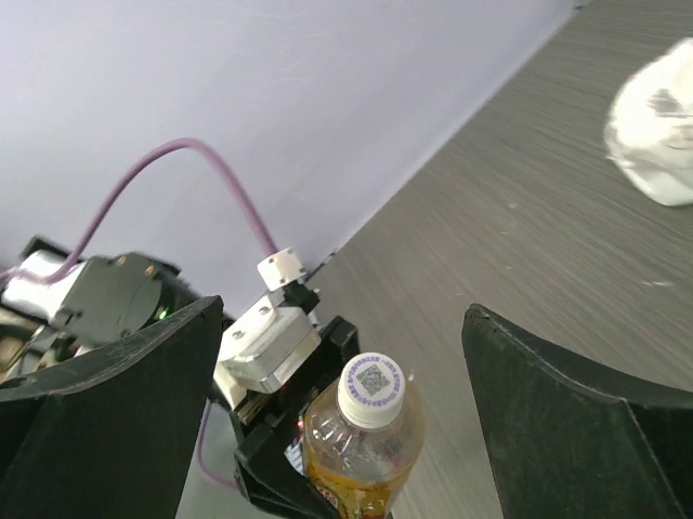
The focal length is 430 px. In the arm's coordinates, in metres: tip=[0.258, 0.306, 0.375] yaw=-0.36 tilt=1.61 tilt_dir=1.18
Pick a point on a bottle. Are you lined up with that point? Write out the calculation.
Bottle: at (364, 427)
Where the gripper would land if lowered vertically: (611, 505)
Error right in the image ≈ -0.039 m
Error up in the image ≈ -0.013 m (measured parallel to the ground, though from here the point appears above the landing spot)
Image right, in the arm's axes = (cos(yaw), sin(yaw)) = (cos(-0.36), sin(-0.36)) = (0.936, -0.352)
Image up, in the arm's axes = (-sin(yaw), cos(yaw)) = (0.352, 0.936)
Move = error right · image right + error up · image up = -0.039 · (0.936, -0.352) + (-0.013) · (0.352, 0.936) = (-0.041, 0.002) m
New position = tip + move = (0.258, 0.306) + (-0.041, 0.002) = (0.217, 0.308) m
Length of the move = √((-0.041)² + 0.002²) = 0.041 m
Lined up (within 0.02 m)? 0.041 ≥ 0.02, so no
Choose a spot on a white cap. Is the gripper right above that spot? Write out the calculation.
White cap: at (371, 381)
Where the gripper would land if lowered vertically: (611, 505)
Error right in the image ≈ -0.025 m
Error up in the image ≈ 0.001 m
Image right, in the arm's axes = (cos(yaw), sin(yaw)) = (cos(-0.36), sin(-0.36)) = (0.936, -0.352)
Image up, in the arm's axes = (-sin(yaw), cos(yaw)) = (0.352, 0.936)
Move = error right · image right + error up · image up = -0.025 · (0.936, -0.352) + 0.001 · (0.352, 0.936) = (-0.023, 0.010) m
New position = tip + move = (0.258, 0.306) + (-0.023, 0.010) = (0.235, 0.316) m
Length of the move = √((-0.023)² + 0.010²) = 0.025 m
Lined up (within 0.02 m)? 0.025 ≥ 0.02, so no
